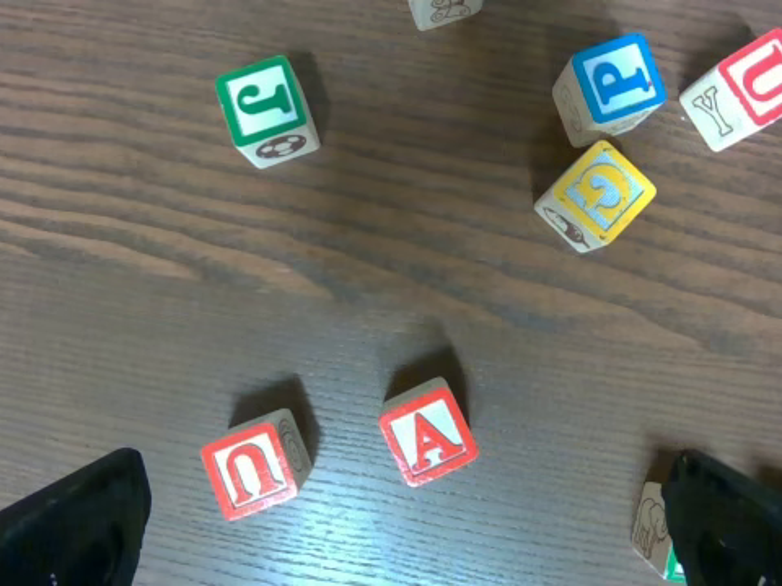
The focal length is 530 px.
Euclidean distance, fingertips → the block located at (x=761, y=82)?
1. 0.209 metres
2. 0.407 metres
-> 1
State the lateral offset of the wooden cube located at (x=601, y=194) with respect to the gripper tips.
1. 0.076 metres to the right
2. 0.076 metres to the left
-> 1
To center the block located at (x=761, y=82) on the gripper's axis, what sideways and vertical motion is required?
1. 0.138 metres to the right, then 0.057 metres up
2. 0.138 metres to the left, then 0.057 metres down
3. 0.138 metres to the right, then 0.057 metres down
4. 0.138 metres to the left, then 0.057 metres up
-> 1
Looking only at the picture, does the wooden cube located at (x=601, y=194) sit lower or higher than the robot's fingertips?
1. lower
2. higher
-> 2
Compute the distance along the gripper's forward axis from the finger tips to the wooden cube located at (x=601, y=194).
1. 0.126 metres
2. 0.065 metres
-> 1
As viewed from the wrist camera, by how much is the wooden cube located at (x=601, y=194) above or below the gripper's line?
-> 0.018 metres up.
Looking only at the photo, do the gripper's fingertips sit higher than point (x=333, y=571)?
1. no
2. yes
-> 2
